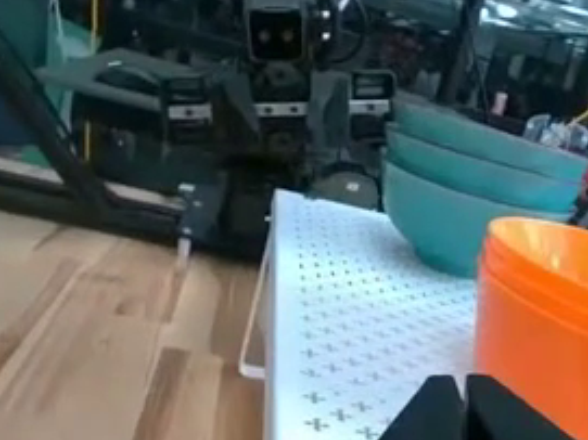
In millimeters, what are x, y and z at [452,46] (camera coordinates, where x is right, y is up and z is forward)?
(592, 641, 2626)

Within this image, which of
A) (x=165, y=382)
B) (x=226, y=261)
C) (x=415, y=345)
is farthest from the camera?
(x=226, y=261)

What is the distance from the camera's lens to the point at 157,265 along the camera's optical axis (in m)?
0.68

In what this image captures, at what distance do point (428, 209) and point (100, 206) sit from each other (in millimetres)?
449

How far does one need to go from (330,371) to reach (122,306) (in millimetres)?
369

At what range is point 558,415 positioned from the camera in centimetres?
20.5

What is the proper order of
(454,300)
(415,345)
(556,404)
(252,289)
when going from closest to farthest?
(556,404)
(415,345)
(454,300)
(252,289)

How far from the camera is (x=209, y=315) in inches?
23.41

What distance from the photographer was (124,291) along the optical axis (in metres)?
0.60

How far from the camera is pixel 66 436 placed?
398mm

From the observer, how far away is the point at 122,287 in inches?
24.00

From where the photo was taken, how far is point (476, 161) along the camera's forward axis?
1.143 ft

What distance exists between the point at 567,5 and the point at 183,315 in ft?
10.36

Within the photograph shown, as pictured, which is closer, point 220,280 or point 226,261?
point 220,280

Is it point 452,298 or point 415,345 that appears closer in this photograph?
point 415,345

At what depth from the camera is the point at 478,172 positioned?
1.145 ft

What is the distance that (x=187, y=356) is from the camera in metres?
0.52

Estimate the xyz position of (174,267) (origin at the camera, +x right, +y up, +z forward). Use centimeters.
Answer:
(-10.8, -4.6, 68.0)

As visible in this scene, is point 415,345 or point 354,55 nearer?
point 415,345

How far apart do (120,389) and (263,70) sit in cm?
26.6

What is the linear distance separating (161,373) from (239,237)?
0.889ft

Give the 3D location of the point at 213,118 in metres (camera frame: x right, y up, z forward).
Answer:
(-0.060, 0.079, 0.581)

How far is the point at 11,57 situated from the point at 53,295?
0.907ft
